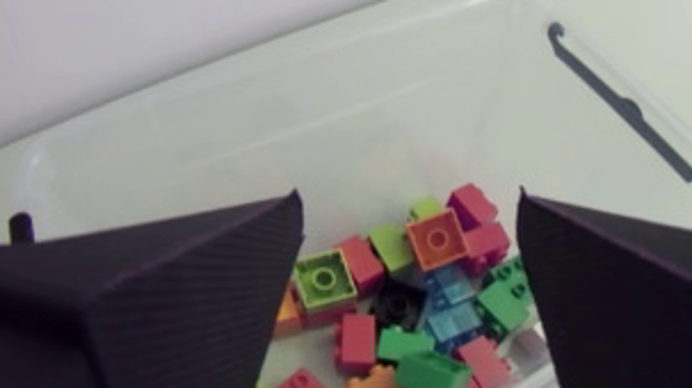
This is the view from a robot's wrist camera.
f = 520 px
Question: what depth is the container at (382, 90) at
Use cm. Number only.
Answer: 26.5

Question: depth from camera for the surface at (556, 147)
Use cm. Number only.
Answer: 28.5

Question: Compute the depth of the surface at (188, 211) in camera coordinates. Use cm. Number only.
Answer: 26.5

Question: Check if the surface at (250, 334) is closer to camera than the surface at (613, 19).
Answer: yes

Question: So how far away from us is the surface at (142, 147) in this picture, in cm? Number only.
Answer: 22.5

